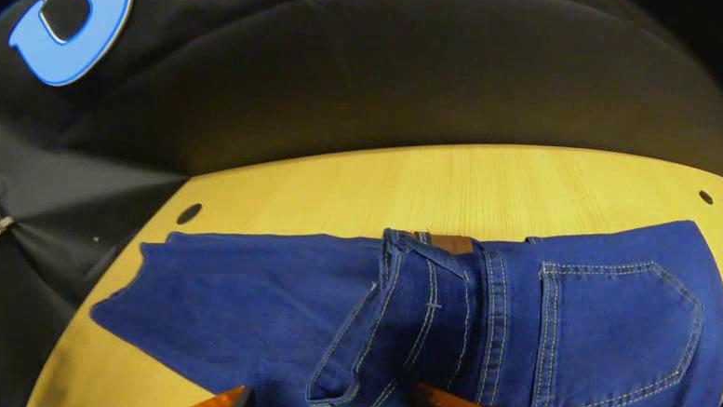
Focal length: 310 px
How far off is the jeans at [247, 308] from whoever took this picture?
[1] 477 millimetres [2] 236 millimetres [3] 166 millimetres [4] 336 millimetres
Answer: [2] 236 millimetres
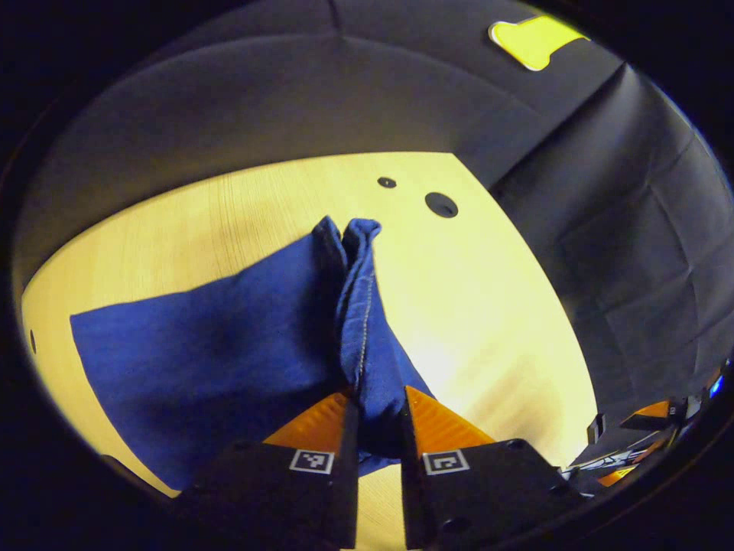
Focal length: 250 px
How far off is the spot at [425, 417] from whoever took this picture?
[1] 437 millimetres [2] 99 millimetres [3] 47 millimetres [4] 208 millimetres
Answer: [2] 99 millimetres
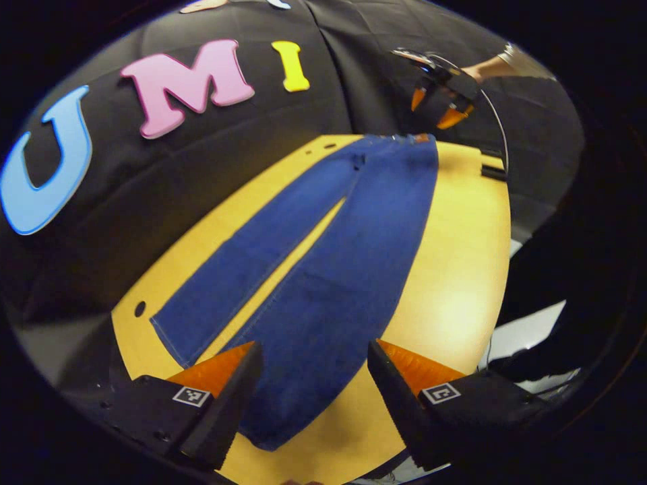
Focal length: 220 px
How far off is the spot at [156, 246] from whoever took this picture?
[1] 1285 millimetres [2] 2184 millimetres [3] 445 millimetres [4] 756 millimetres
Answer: [3] 445 millimetres
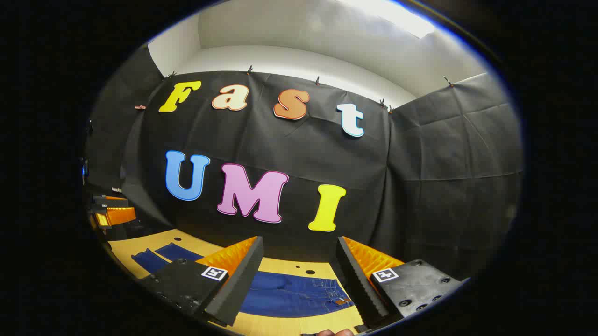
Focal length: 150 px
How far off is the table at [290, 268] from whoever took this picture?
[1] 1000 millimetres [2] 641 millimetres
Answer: [2] 641 millimetres
